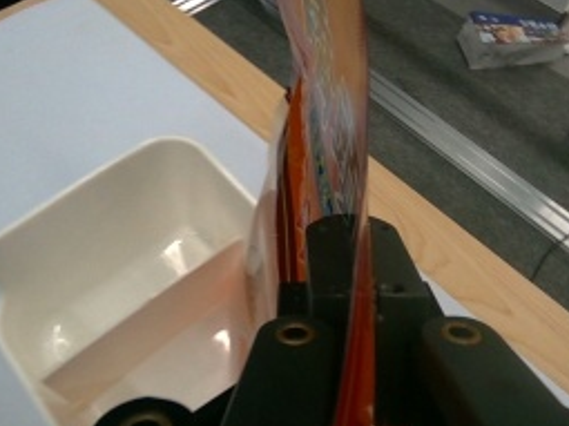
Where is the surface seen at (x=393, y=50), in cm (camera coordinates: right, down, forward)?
(32.0, -47.5, 141.4)

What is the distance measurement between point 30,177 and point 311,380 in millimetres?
365

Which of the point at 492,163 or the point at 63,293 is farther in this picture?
the point at 492,163

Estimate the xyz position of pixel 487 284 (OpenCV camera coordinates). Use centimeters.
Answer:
(15.0, 5.3, 34.9)

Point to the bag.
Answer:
(324, 128)

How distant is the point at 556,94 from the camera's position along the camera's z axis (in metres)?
1.333

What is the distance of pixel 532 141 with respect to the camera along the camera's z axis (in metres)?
1.249

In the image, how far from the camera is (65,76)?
420mm

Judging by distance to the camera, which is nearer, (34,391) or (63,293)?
(34,391)

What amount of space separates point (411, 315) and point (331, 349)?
1.6cm

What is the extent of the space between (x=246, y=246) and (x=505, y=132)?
1.173m

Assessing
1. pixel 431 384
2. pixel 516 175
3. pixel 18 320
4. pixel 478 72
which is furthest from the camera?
pixel 478 72

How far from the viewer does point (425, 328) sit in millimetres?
71

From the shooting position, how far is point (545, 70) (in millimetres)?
1378

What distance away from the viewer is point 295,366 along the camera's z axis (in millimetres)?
64

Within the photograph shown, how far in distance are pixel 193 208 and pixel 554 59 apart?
4.764 ft

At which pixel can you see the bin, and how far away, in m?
(117,284), 0.320 m

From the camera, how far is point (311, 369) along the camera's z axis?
64mm

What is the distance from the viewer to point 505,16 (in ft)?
4.532
